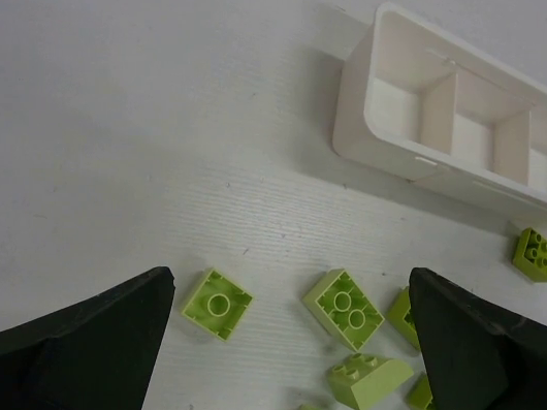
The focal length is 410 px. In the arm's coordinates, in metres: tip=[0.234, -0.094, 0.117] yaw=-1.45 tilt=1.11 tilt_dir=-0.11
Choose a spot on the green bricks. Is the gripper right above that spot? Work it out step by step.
Green bricks: at (344, 309)
Where the gripper would land: (232, 286)
Error right in the picture ≈ 0.075 m
Error up in the picture ≈ -0.014 m
Picture right, in the arm's axes = (cos(yaw), sin(yaw)) = (cos(-1.45), sin(-1.45)) = (0.121, -0.993)
Picture up, in the arm's axes = (-sin(yaw), cos(yaw)) = (0.993, 0.121)
Move = error right × picture right + error up × picture up = 0.075 × (0.121, -0.993) + (-0.014) × (0.993, 0.121) = (-0.005, -0.076) m
Target = tip + move = (0.234, -0.094) + (-0.005, -0.076) = (0.229, -0.170) m
Length of the move = √((-0.005)² + (-0.076)²) = 0.076 m
Lined up (within 0.02 m)? 0.076 ≥ 0.02, so no
